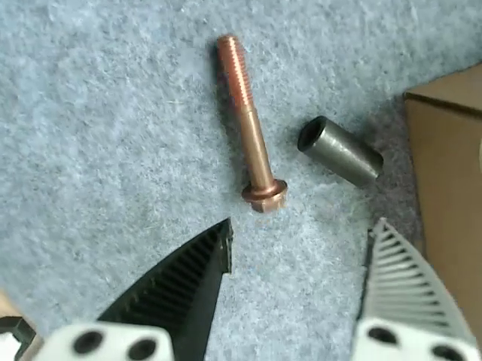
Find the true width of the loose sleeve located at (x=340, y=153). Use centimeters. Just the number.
1.7
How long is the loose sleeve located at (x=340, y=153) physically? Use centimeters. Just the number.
3.9
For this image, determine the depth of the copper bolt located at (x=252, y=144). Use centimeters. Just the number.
14.3
